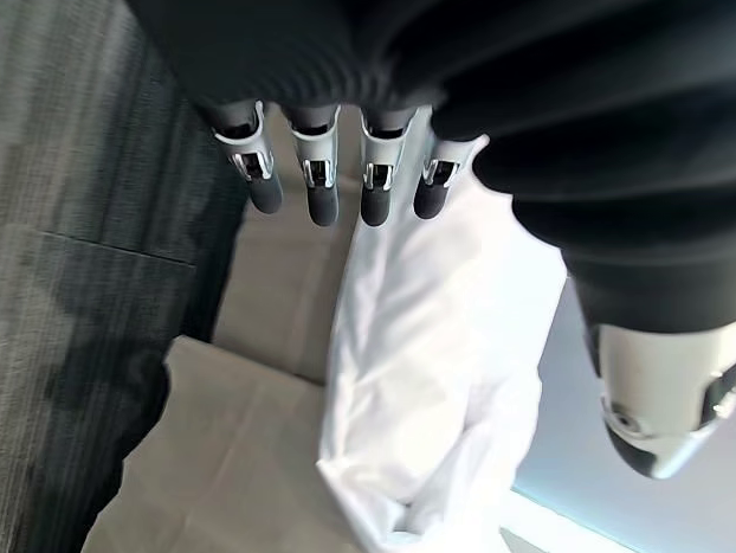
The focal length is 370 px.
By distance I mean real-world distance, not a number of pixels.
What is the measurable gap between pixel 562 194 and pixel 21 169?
2.146 ft

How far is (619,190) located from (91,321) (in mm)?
724

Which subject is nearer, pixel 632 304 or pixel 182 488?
pixel 632 304

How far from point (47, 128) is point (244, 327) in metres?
0.375

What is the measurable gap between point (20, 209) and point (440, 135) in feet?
2.089

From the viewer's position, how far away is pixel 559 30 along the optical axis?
4.8cm

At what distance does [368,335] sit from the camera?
1.133 ft

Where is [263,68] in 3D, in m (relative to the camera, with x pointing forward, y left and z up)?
(0.066, 0.018, 0.035)

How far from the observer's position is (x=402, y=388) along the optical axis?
1.128 ft

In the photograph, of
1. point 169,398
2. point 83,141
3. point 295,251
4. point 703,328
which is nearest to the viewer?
point 703,328

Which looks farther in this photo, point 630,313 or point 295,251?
point 295,251

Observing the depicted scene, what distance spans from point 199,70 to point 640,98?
0.069 m

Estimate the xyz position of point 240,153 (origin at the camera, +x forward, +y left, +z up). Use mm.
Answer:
(114, 38, 36)

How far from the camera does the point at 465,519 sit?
0.354m

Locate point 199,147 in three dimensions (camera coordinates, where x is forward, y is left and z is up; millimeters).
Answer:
(658, 288, 219)

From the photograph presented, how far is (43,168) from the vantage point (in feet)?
1.669

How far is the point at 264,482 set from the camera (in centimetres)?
39.9

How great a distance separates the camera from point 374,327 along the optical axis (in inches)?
13.65

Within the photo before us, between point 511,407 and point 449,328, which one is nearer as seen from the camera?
point 449,328

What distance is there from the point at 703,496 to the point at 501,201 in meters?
1.567

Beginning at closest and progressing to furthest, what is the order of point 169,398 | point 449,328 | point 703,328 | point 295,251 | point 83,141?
point 703,328 < point 449,328 < point 295,251 < point 169,398 < point 83,141

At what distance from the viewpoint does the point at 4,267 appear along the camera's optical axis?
19.72 inches

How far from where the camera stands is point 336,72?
0.215ft
